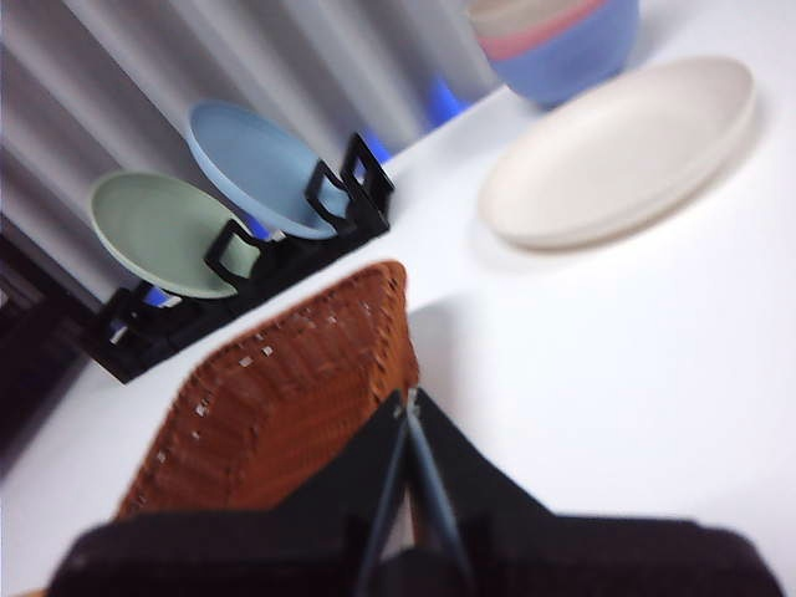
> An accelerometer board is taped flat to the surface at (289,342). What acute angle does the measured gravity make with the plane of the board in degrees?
11°.
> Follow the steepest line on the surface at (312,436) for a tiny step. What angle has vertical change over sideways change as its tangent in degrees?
3°.
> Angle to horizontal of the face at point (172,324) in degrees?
5°.
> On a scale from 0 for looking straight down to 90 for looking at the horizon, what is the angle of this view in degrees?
63°.
